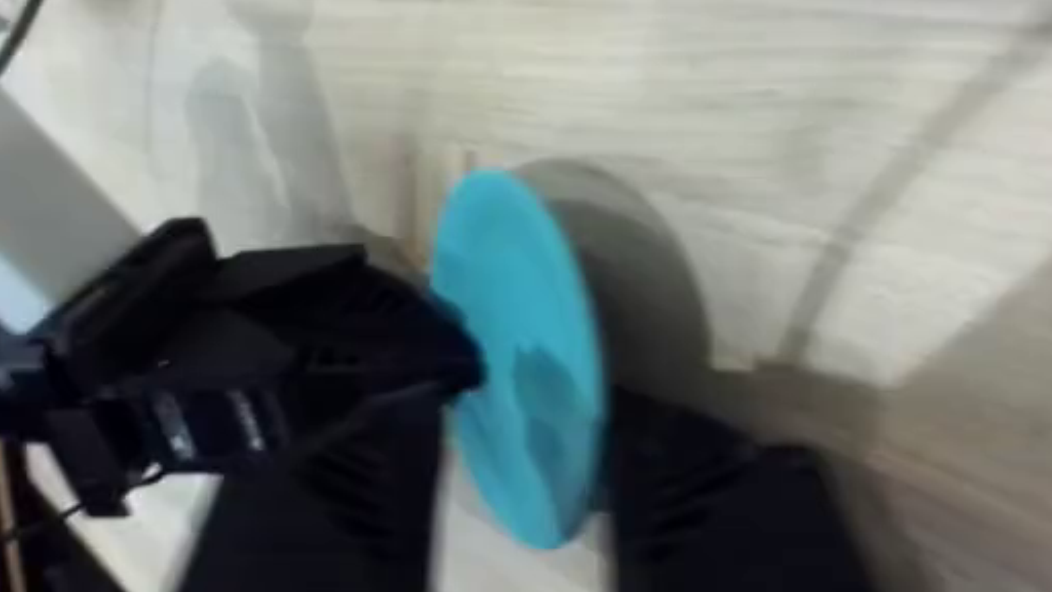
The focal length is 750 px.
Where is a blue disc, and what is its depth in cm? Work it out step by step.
Pixel: (506, 270)
Edges: (496, 171), (547, 548)
Apparent span = √((547 - 496)² + (548 - 171)²) = 380 px
Actual span ≈ 11.0 cm
Distance from the camera = focal length · actual span / apparent span = 750 · 11.0 / 380 = 21.7 cm
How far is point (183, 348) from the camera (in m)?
0.232
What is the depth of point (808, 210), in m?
0.181
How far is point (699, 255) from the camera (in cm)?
20.3
